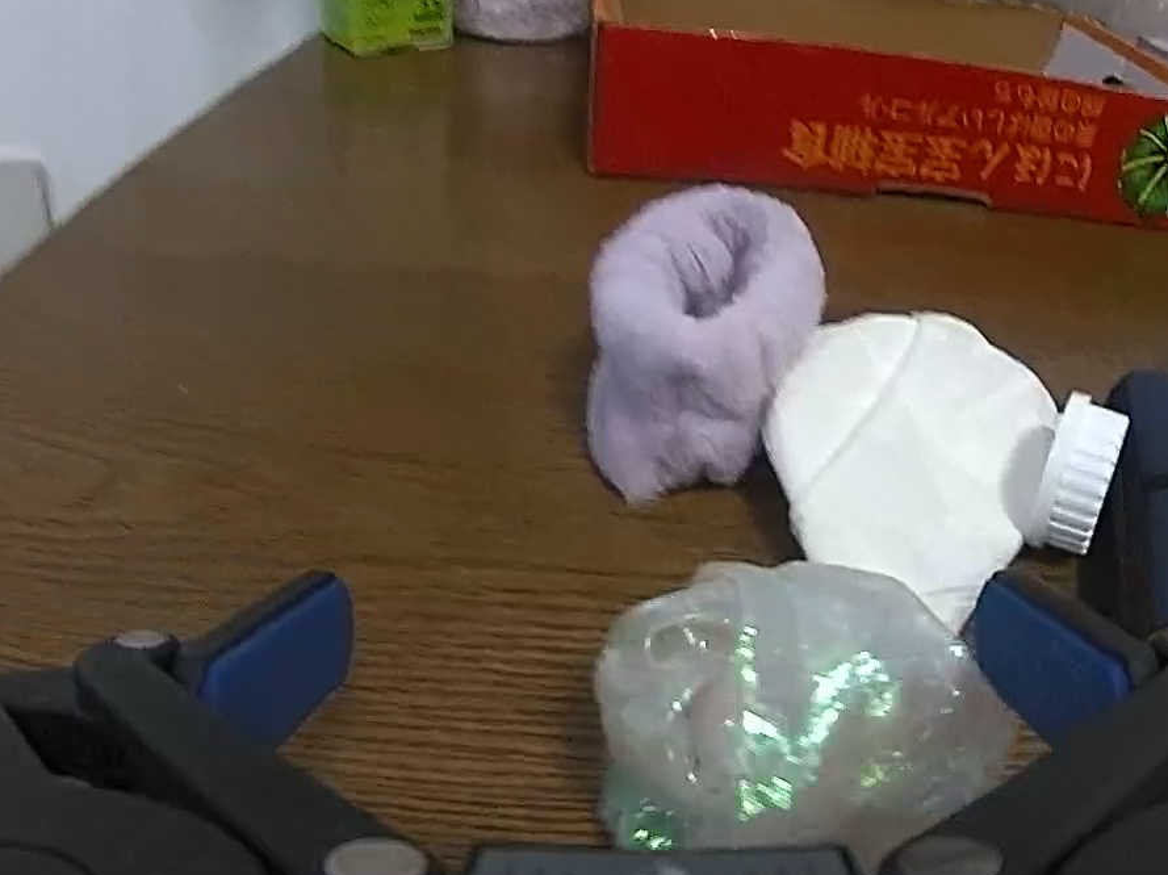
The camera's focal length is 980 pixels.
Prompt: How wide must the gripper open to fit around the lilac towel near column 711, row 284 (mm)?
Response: 53 millimeters.

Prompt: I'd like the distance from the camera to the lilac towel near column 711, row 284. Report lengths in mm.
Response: 250 millimeters.

